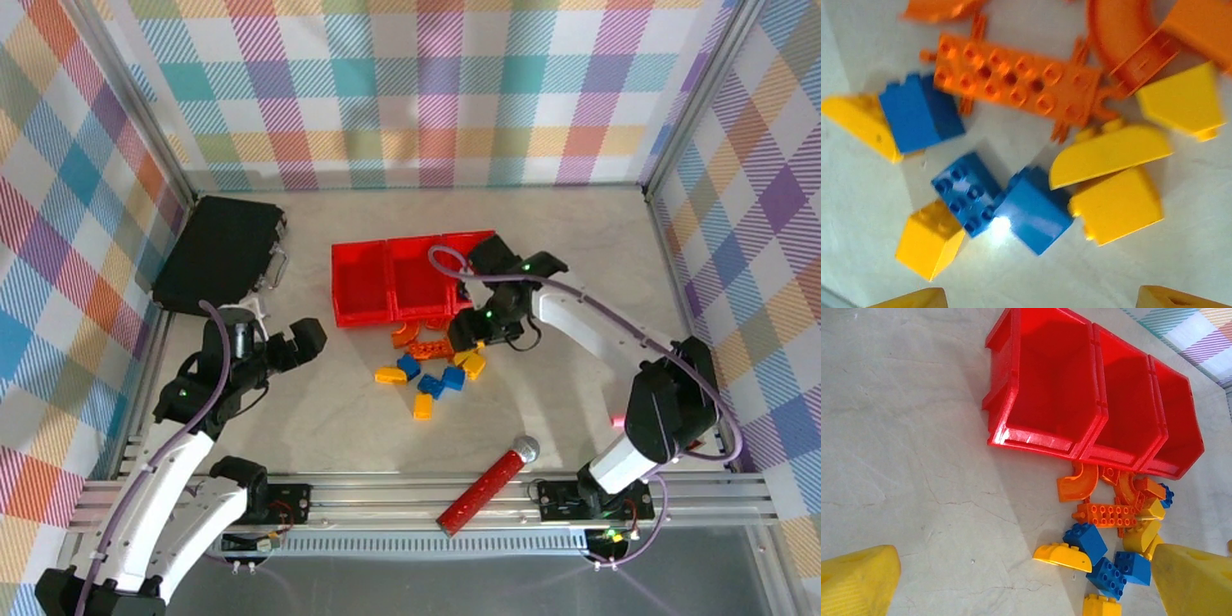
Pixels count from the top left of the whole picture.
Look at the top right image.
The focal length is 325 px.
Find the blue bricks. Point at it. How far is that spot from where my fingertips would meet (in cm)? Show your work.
Where the fingertips would meet: at (1040, 305), depth ≈ 9.3 cm
Blue bricks: at (1011, 205), depth ≈ 18.8 cm
Forward = object depth - fingertip depth = 18.8 - 9.3 = 9.5 cm
Right of the fingertips ≈ -1.6 cm
Down from the fingertips ≈ -2.2 cm
Distance = sqrt(forward^2 + right^2 + down^2) = sqrt(9.5^2 + (-1.6)^2 + (-2.2)^2) = 9.9 cm
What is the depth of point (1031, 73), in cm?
17.4
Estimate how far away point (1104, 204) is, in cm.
17.2
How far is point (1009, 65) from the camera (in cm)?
17.8
